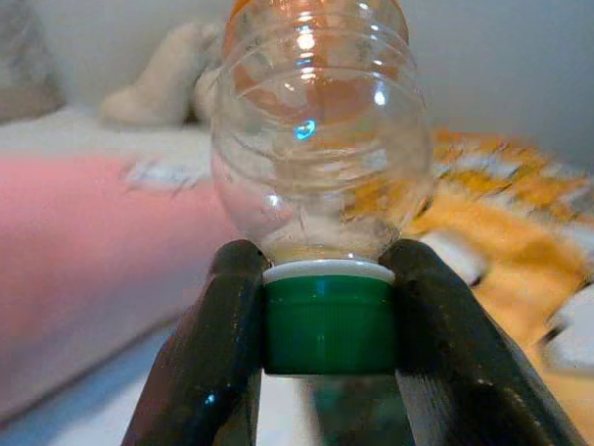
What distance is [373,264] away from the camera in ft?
0.262

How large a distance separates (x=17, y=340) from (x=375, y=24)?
256 mm

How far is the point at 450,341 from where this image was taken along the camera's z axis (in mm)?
62

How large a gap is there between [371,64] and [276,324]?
6.7 cm

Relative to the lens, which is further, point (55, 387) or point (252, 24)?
point (55, 387)

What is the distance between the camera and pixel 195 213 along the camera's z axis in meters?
0.323

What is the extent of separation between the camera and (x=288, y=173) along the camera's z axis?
93mm

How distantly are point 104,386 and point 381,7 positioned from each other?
0.990 ft

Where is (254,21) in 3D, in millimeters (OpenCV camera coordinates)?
(-12, -55, 109)

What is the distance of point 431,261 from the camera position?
82mm

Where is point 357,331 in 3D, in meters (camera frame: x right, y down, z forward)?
(0.011, 0.020, 0.074)

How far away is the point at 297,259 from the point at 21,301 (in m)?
0.224

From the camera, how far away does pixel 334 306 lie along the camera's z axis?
0.074 meters

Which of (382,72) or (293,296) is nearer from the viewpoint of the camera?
(293,296)

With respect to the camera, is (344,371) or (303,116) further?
(303,116)

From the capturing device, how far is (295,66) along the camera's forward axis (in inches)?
3.87

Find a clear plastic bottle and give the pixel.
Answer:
(320, 138)

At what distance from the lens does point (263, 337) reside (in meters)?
0.078
